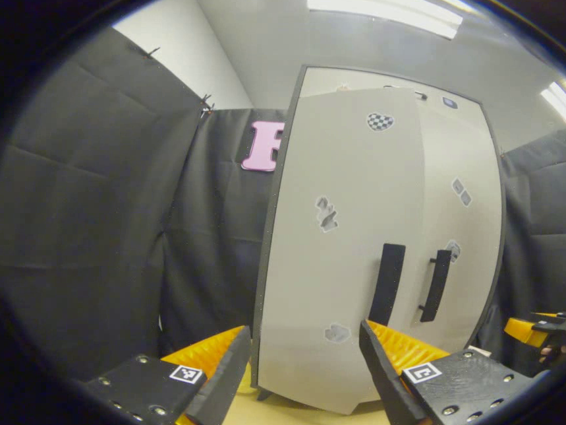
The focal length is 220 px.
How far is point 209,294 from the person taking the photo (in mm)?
922

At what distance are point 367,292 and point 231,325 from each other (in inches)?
34.58

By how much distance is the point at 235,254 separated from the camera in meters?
0.953

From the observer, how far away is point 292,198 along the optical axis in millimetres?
361

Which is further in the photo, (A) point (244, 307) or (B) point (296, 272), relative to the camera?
(A) point (244, 307)

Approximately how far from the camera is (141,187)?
0.831m

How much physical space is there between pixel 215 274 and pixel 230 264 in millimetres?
102

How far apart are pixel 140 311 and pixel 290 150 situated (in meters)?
1.041

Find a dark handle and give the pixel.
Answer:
(388, 284)

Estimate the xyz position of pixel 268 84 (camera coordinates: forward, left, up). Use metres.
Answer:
(2.356, 0.234, 1.955)

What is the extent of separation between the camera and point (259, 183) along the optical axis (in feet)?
3.319

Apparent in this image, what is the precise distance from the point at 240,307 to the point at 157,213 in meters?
0.667

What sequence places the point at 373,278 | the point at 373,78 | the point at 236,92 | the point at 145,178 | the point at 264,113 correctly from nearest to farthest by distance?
the point at 373,278 < the point at 373,78 < the point at 145,178 < the point at 264,113 < the point at 236,92

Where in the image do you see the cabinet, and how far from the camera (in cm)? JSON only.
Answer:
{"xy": [378, 245], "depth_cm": 29.6}

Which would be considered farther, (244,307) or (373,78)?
(244,307)

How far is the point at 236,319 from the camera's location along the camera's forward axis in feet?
2.942

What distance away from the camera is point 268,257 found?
0.357 m

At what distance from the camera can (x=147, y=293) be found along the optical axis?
810mm

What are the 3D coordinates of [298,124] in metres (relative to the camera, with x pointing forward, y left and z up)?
(0.383, -0.027, 0.198)
